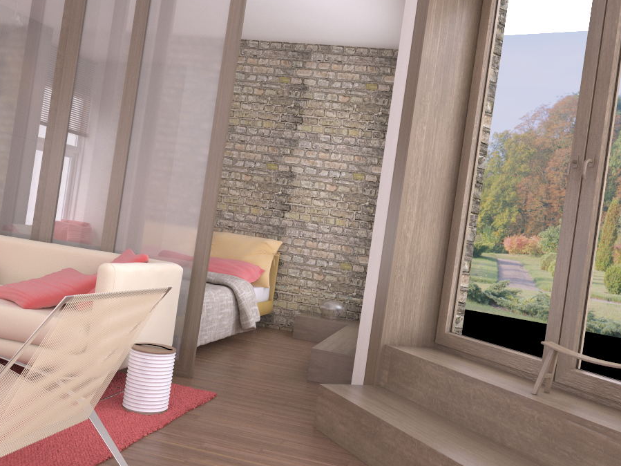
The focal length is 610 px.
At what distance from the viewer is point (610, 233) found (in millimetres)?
2803

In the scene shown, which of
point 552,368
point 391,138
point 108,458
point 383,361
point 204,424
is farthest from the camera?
point 391,138

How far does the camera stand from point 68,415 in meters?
2.17

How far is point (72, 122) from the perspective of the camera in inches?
174

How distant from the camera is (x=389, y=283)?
140 inches

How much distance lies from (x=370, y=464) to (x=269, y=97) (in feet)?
16.3

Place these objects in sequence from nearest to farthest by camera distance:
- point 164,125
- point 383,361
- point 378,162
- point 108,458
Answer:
point 108,458 < point 383,361 < point 164,125 < point 378,162

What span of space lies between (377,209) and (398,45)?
341 centimetres

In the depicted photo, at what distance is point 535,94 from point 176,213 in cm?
236

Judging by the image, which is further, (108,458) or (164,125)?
(164,125)

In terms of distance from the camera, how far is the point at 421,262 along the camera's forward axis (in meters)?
3.66

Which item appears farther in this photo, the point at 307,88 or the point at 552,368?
the point at 307,88

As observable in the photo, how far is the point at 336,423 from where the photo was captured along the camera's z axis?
318 centimetres

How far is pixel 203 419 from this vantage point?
3.22 meters

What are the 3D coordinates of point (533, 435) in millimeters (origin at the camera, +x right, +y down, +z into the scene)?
(932, 847, 2569)

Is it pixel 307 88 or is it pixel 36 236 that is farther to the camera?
pixel 307 88

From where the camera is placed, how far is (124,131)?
4255mm

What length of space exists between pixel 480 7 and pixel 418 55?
1.80ft

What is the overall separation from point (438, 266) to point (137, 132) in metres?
2.24

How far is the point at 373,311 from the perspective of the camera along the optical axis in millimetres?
3720

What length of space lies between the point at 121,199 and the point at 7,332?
4.38 ft

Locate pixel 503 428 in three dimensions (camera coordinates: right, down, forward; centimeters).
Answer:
(85, 86, 271)

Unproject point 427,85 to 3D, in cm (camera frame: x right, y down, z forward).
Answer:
(69, -87, 362)
